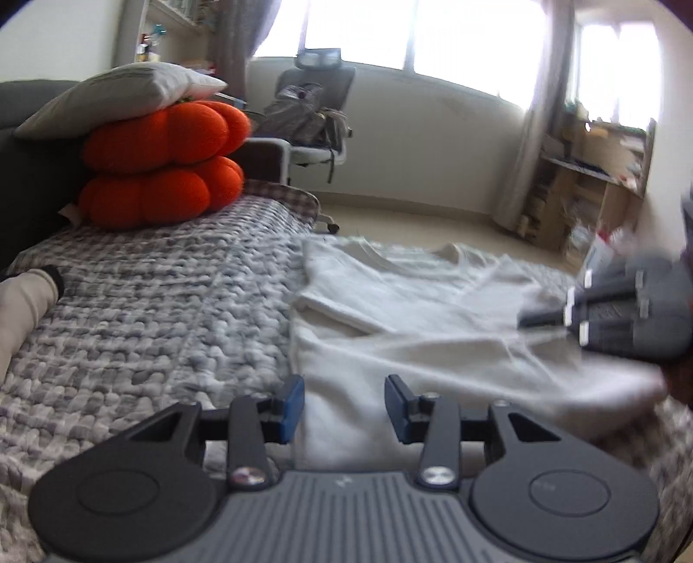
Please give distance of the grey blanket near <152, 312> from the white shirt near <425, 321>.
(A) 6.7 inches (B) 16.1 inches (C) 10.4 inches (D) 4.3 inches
(C) 10.4 inches
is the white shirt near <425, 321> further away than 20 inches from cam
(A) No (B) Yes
(A) No
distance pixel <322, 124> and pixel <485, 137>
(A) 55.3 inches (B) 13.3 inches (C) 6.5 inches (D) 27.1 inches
(A) 55.3 inches
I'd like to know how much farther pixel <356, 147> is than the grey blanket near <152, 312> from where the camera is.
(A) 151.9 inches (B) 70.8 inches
(B) 70.8 inches
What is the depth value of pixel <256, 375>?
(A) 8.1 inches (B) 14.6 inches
(A) 8.1 inches
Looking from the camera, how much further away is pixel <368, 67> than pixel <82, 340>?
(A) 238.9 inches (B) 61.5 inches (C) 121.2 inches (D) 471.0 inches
(B) 61.5 inches
